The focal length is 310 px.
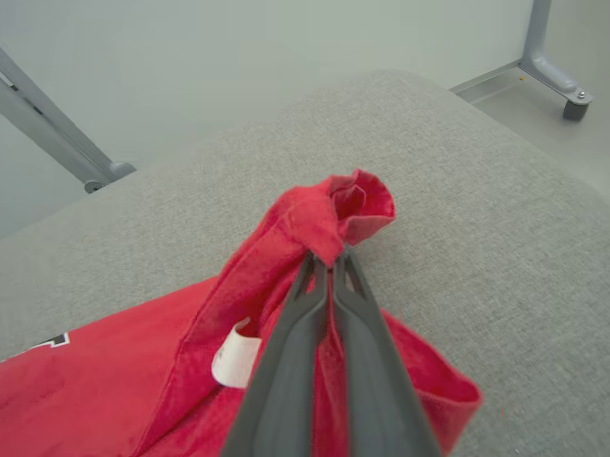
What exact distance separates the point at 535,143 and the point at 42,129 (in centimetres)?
98.1

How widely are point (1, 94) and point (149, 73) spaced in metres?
0.23

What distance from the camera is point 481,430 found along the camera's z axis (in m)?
0.13

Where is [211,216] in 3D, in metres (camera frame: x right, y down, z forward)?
(-0.074, -0.010, 0.254)

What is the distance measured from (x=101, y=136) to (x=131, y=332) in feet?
1.77

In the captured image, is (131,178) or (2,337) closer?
(2,337)

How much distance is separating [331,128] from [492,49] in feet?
2.14

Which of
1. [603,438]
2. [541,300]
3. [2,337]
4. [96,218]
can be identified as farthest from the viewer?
[96,218]

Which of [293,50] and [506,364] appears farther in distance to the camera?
[293,50]

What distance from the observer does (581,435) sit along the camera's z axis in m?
0.12

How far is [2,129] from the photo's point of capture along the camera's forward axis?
1.708 feet

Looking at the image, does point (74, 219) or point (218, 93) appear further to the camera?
point (218, 93)

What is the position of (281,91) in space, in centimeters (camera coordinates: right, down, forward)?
(-4.6, -27.5, 62.9)

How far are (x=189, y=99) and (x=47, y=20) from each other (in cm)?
22.2

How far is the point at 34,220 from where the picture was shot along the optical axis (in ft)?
2.13

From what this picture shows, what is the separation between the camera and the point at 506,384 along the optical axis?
0.453 feet

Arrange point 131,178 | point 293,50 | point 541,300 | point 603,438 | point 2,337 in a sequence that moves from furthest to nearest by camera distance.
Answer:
1. point 293,50
2. point 131,178
3. point 2,337
4. point 541,300
5. point 603,438

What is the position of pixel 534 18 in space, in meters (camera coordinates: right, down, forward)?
(0.509, -0.468, 0.649)

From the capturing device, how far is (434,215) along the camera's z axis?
0.662 ft

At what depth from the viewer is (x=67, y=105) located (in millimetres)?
540

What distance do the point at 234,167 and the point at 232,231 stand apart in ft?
0.26

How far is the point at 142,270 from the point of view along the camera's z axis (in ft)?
0.78

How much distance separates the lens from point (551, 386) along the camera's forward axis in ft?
0.44
